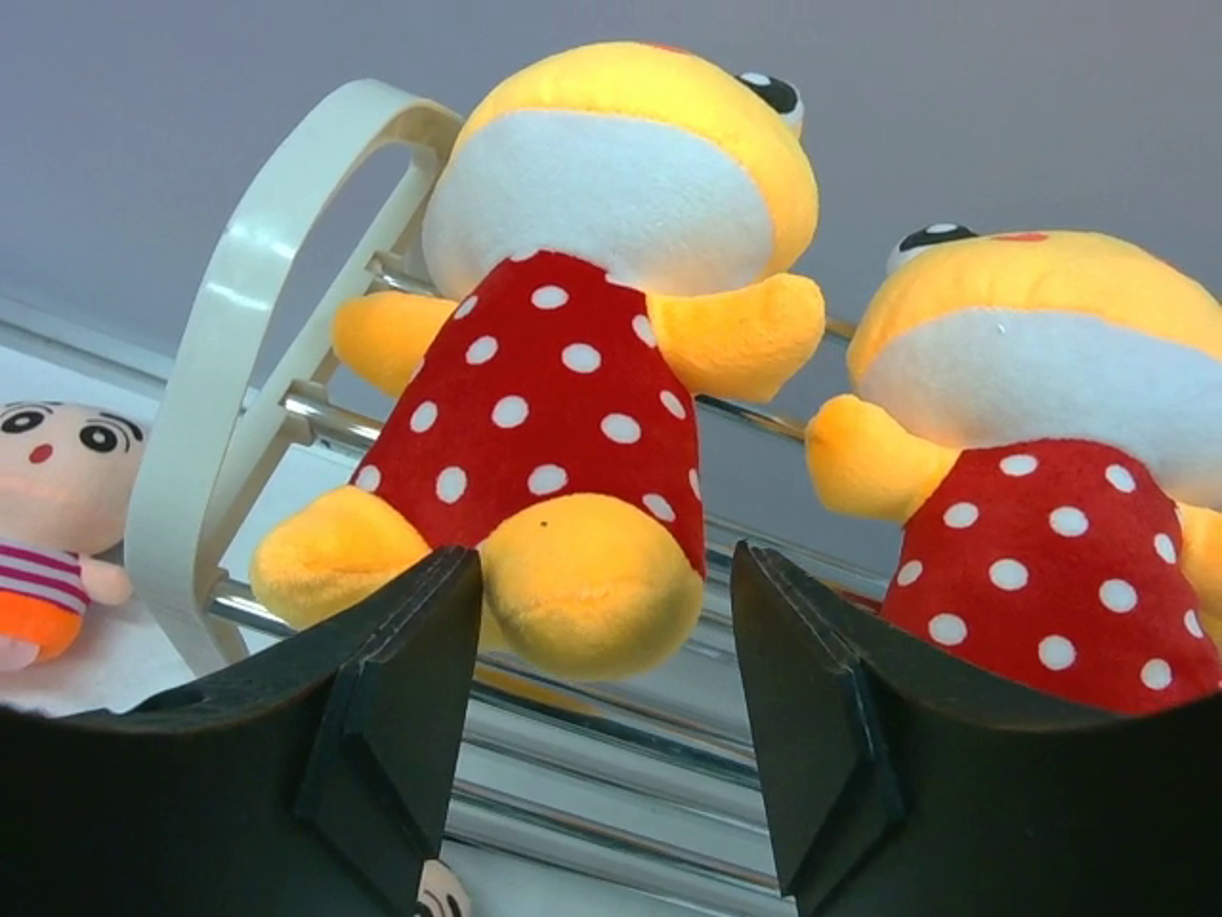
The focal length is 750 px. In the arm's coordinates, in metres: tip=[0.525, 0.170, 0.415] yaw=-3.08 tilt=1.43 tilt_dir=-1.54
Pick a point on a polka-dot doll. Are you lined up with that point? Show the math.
Polka-dot doll: pixel (625, 201)
Spot straight below the gripper: (592, 550)
Error right in the picture ≈ 0.003 m
Error up in the picture ≈ 0.083 m
Picture right, in the arm's axes = (cos(yaw), sin(yaw)) = (cos(-3.08), sin(-3.08)) = (-0.998, -0.062)
Picture up, in the arm's axes = (-sin(yaw), cos(yaw)) = (0.062, -0.998)
Move = error right * picture right + error up * picture up = 0.003 * (-0.998, -0.062) + 0.083 * (0.062, -0.998) = (0.002, -0.083) m
Goal = tip + move = (0.525, 0.170) + (0.002, -0.083) = (0.527, 0.087) m
Length of the move = sqrt(0.002^2 + (-0.083)^2) = 0.083 m
Lined up (within 0.02 m)? 0.083 >= 0.02, so no
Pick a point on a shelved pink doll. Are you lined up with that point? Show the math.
Shelved pink doll: pixel (69, 457)
Spot straight below the gripper: (592, 550)
Error right in the picture ≈ -0.254 m
Error up in the picture ≈ 0.174 m
Picture right, in the arm's axes = (cos(yaw), sin(yaw)) = (cos(-3.08), sin(-3.08)) = (-0.998, -0.062)
Picture up, in the arm's axes = (-sin(yaw), cos(yaw)) = (0.062, -0.998)
Move = error right * picture right + error up * picture up = -0.254 * (-0.998, -0.062) + 0.174 * (0.062, -0.998) = (0.264, -0.158) m
Goal = tip + move = (0.525, 0.170) + (0.264, -0.158) = (0.789, 0.012) m
Length of the move = sqrt(0.264^2 + (-0.158)^2) = 0.308 m
Lined up (within 0.02 m)? 0.308 >= 0.02, so no
